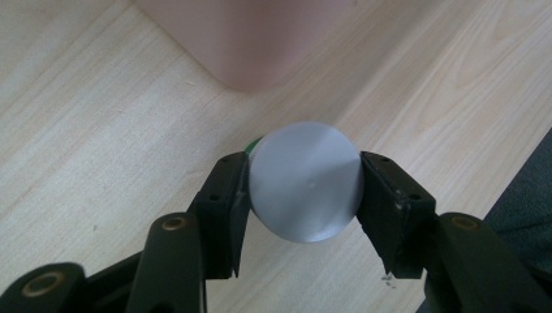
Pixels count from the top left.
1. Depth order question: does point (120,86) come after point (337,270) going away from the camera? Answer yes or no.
No
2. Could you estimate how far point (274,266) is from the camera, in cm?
14.5cm
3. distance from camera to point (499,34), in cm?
18.1cm
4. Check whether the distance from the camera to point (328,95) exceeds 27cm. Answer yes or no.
No
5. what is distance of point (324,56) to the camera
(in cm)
15.2cm
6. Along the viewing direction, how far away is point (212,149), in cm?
13.8cm
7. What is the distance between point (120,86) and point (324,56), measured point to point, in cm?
10.3cm
